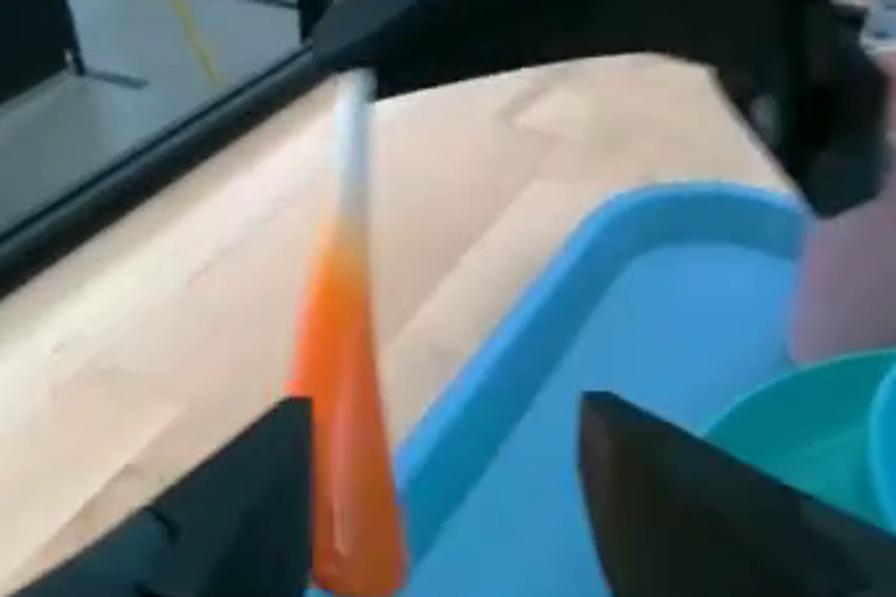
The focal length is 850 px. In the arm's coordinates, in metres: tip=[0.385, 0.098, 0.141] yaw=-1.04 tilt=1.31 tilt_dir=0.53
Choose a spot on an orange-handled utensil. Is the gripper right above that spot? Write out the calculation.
Orange-handled utensil: at (352, 410)
Going straight down, the gripper lands: below the picture
Error right in the picture ≈ -0.011 m
Error up in the picture ≈ 0.012 m
Picture right, in the arm's axes = (cos(yaw), sin(yaw)) = (cos(-1.04), sin(-1.04)) = (0.506, -0.862)
Picture up, in the arm's axes = (-sin(yaw), cos(yaw)) = (0.862, 0.506)
Move = error right × picture right + error up × picture up = -0.011 × (0.506, -0.862) + 0.012 × (0.862, 0.506) = (0.005, 0.016) m
New position = tip + move = (0.385, 0.098) + (0.005, 0.016) = (0.390, 0.114) m
Length of the move = √(0.005² + 0.016²) = 0.017 m
Lined up (within 0.02 m)? 0.017 < 0.02, so yes
